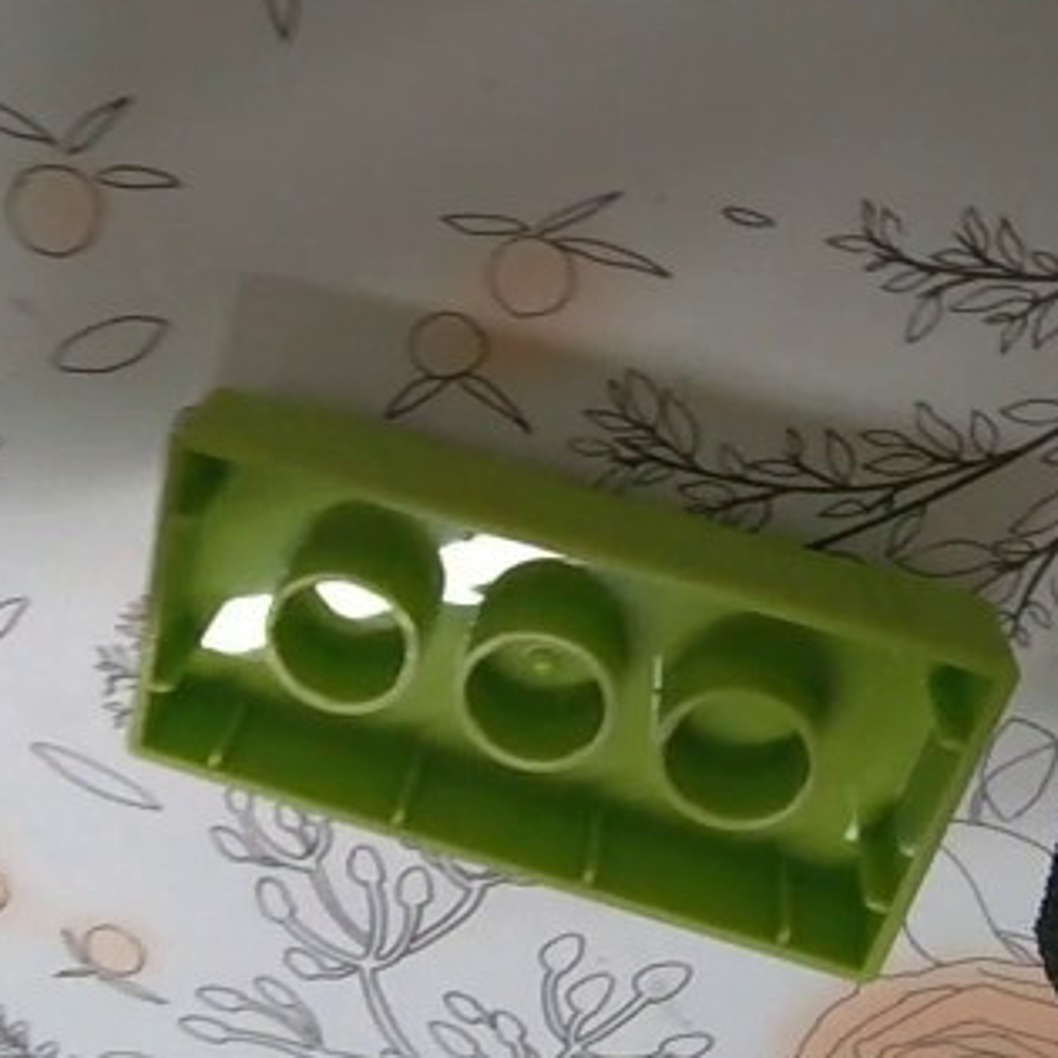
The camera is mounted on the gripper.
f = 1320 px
longest side of the green lego at pixel 646,707:
6.4 cm
the green lego at pixel 646,707 width (real):
3.2 cm
the green lego at pixel 646,707 z-depth:
10.8 cm
